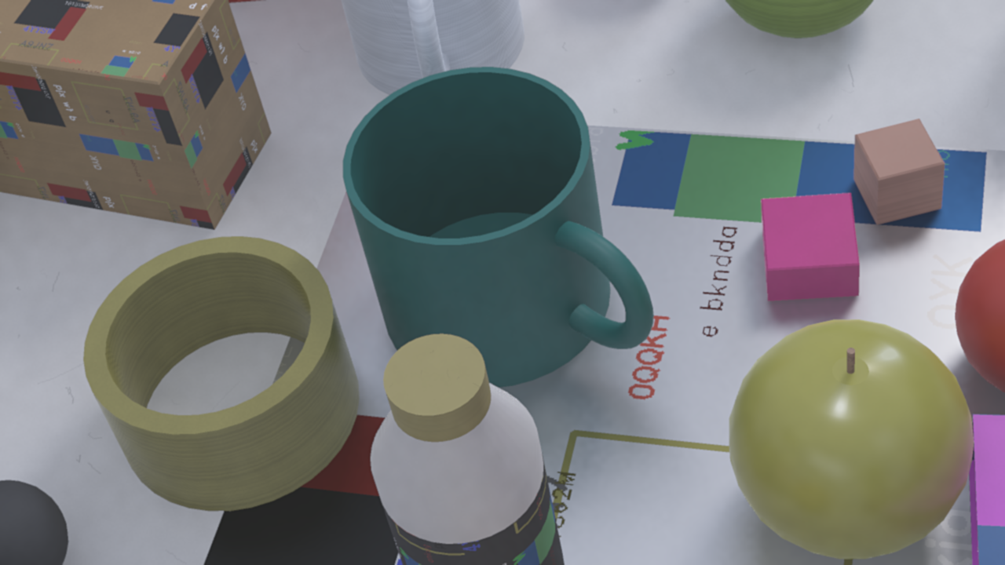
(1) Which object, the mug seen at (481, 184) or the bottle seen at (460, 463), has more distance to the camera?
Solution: The mug.
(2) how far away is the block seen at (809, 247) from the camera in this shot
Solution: 663mm.
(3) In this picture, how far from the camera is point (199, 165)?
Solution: 716mm.
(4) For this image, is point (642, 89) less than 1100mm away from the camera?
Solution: Yes.
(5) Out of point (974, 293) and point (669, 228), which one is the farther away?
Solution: Point (669, 228).
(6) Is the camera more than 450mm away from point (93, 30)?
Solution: Yes.
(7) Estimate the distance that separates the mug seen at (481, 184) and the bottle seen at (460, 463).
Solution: 209mm.
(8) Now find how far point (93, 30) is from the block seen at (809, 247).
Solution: 295mm.
